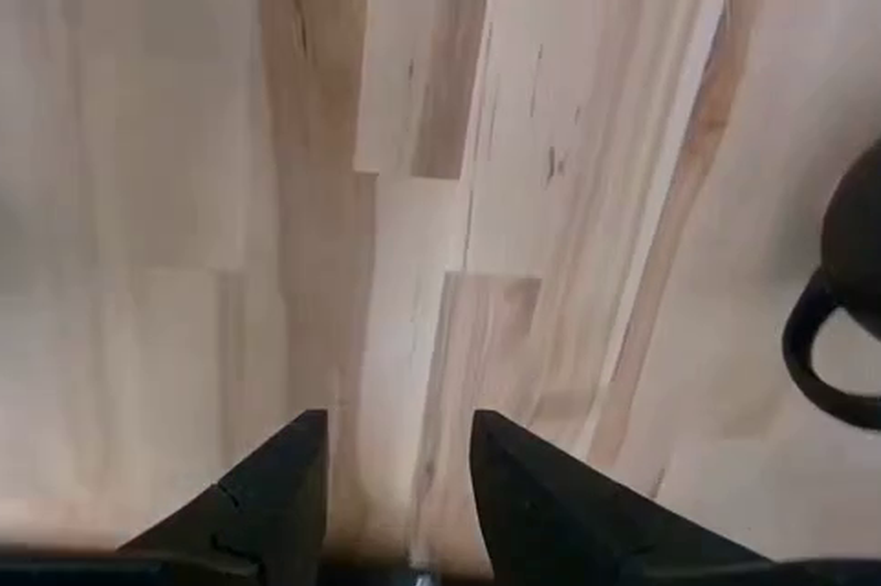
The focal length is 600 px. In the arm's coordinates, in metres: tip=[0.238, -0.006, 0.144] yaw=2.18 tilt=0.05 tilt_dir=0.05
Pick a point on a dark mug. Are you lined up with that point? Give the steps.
Dark mug: at (872, 281)
Spot straight below the gripper: (387, 239)
Offset right in the picture ~ 0.173 m
Offset up in the picture ~ -0.004 m
Picture right, in the arm's axes = (cos(yaw), sin(yaw)) = (cos(2.18), sin(2.18)) = (-0.572, 0.820)
Picture up, in the arm's axes = (-sin(yaw), cos(yaw)) = (-0.820, -0.572)
Move = offset right * picture right + offset up * picture up = 0.173 * (-0.572, 0.820) + (-0.004) * (-0.820, -0.572) = (-0.096, 0.144) m
New position = tip + move = (0.238, -0.006) + (-0.096, 0.144) = (0.142, 0.138) m
Length of the move = sqrt((-0.096)**2 + 0.144**2) = 0.173 m
Lined up (within 0.02 m)? 0.173 >= 0.02, so no
